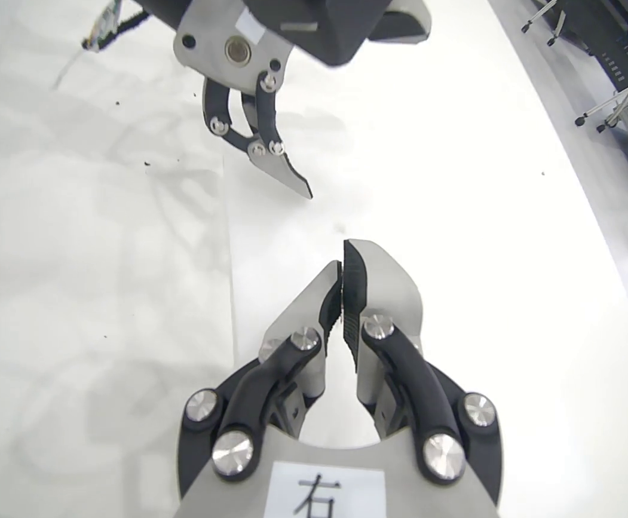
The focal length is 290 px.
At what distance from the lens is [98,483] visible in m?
0.14

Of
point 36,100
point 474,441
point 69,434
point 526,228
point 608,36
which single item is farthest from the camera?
point 608,36

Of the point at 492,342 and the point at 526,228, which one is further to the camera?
the point at 526,228

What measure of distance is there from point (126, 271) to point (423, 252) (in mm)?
215

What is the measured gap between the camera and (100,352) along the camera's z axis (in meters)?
0.16

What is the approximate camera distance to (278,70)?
5.58 inches

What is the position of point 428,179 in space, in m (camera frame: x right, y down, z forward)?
(0.109, -0.075, 0.260)

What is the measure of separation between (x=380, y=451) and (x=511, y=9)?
12.316ft

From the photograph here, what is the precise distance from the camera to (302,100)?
253mm

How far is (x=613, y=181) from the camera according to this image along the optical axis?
1.82 meters

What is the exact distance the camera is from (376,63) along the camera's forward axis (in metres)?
0.30

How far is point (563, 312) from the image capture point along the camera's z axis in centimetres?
24.8

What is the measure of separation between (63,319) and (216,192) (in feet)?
0.40

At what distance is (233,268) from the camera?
19.2 cm

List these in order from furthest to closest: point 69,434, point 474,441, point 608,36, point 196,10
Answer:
point 608,36 > point 69,434 > point 196,10 > point 474,441

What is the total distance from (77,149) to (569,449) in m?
0.44

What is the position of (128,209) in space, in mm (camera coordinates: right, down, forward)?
(-122, -33, 188)

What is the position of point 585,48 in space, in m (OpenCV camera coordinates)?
(2.827, -2.202, 2.524)

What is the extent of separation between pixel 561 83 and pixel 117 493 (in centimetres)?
330.8

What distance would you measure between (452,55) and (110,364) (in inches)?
18.61

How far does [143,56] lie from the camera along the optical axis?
9.05 inches

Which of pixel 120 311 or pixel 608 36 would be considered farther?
pixel 608 36

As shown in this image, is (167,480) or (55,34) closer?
(167,480)
